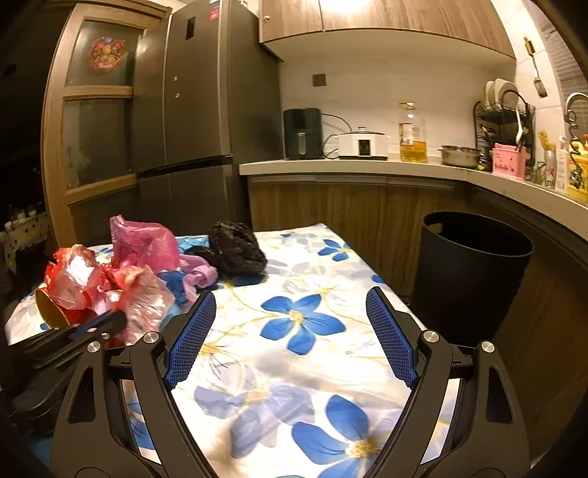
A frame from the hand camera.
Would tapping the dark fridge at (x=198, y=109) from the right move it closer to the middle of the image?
No
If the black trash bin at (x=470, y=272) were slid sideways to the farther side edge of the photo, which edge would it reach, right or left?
Left
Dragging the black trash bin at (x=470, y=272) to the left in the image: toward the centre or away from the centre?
Toward the centre
